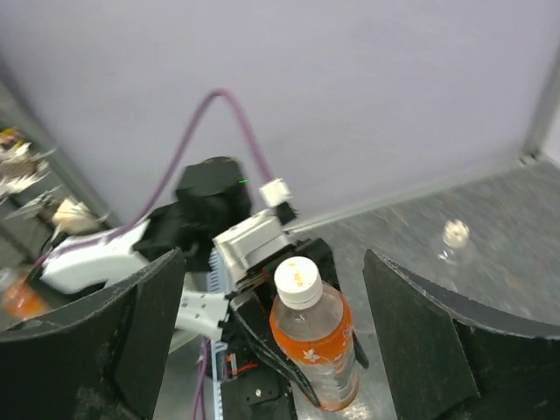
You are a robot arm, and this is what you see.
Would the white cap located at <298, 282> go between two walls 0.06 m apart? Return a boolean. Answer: True
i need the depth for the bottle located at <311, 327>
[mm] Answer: 238
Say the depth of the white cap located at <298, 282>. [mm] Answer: 218
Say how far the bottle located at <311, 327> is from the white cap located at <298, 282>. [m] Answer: 0.042
